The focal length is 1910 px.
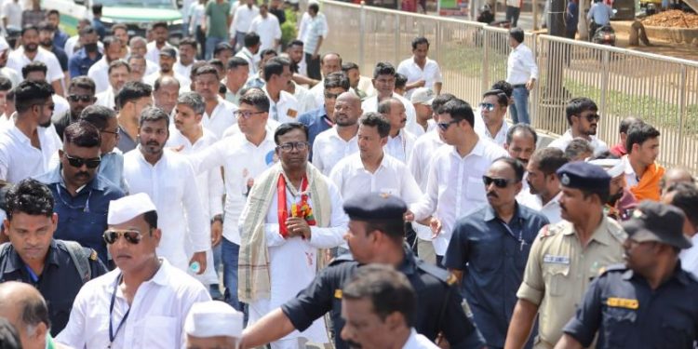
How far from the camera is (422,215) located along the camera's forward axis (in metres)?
14.0

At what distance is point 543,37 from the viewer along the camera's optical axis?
25470 millimetres

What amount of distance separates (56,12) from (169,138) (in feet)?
73.4

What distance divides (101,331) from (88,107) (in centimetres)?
522

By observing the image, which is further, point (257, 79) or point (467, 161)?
point (257, 79)

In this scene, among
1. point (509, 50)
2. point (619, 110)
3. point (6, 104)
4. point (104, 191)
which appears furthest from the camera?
point (509, 50)

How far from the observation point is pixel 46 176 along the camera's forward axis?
12.0 metres

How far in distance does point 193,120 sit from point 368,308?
10.4 metres

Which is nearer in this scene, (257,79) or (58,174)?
(58,174)

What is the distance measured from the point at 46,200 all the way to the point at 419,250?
5.84 m

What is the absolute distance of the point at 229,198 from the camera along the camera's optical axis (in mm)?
15687

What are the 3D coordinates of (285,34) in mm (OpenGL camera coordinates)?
(-1544, 3381, -46212)

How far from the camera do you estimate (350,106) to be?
16.5m

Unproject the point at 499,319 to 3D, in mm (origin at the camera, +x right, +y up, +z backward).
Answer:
(854, -824, -10835)

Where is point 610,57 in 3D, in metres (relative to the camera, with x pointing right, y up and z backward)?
(3.06, 1.37, -22.31)

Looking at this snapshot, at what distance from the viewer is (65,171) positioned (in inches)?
467

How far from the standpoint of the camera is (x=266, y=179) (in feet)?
42.8

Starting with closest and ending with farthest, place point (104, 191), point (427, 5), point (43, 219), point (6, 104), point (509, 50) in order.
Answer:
point (43, 219)
point (104, 191)
point (6, 104)
point (509, 50)
point (427, 5)

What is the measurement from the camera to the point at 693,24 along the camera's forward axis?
136 feet

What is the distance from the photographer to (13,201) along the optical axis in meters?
10.0

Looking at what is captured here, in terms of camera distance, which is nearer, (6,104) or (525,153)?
(525,153)

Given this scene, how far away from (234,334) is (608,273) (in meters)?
2.03

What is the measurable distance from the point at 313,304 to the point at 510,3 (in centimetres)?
3927
